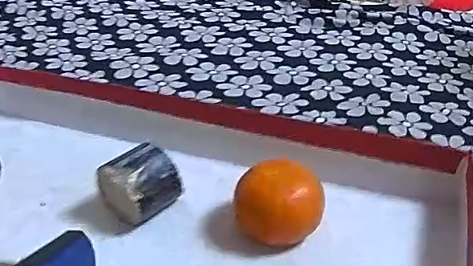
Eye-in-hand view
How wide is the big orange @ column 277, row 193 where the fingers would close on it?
4.3 cm

